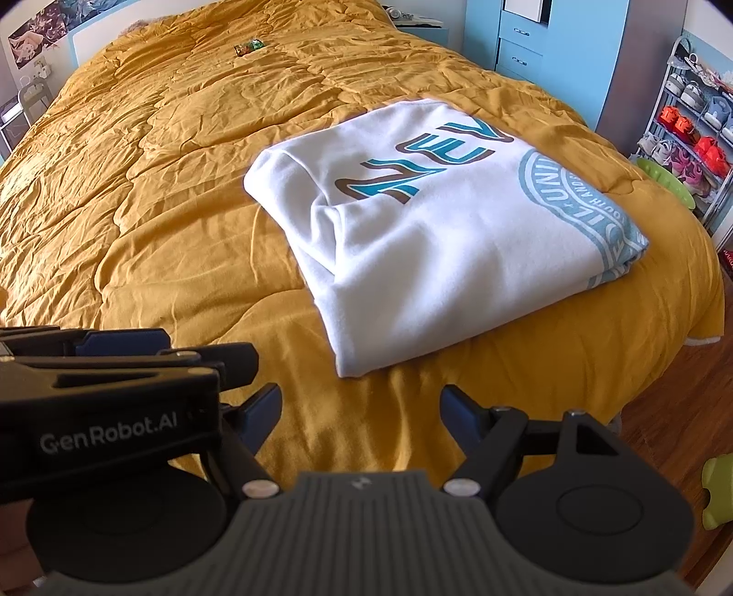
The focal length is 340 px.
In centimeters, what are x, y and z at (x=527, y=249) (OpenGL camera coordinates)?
(10.4, 3.8, -19.9)

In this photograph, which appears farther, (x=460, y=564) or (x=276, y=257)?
(x=276, y=257)

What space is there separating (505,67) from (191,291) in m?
2.033

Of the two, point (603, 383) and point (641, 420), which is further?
point (641, 420)

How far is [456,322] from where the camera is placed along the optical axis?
190mm

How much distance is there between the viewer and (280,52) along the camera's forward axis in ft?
2.439

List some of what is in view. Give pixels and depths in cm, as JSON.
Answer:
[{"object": "quilt", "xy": [137, 206], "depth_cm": 33.7}]

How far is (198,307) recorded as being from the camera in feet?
0.759

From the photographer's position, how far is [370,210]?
0.237 m

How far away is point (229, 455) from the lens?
0.226ft

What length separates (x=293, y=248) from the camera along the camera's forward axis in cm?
24.5

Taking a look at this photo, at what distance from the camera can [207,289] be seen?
9.29 inches

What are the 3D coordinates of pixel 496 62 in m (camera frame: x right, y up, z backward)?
(0.767, 1.421, -1.499)

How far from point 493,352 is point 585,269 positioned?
0.272 ft

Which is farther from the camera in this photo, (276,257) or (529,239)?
(276,257)

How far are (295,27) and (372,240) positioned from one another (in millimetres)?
1379

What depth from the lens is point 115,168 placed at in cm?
42.9

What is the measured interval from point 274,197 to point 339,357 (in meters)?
0.157
